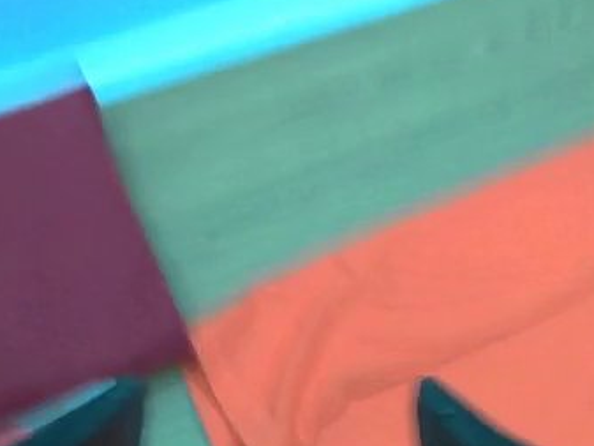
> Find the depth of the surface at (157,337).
40.2 centimeters.
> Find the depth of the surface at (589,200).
47.6 centimeters.
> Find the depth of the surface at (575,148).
50.0 centimeters.
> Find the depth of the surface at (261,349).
42.5 centimeters.
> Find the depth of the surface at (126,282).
41.9 centimeters.
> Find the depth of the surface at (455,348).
42.5 centimeters.
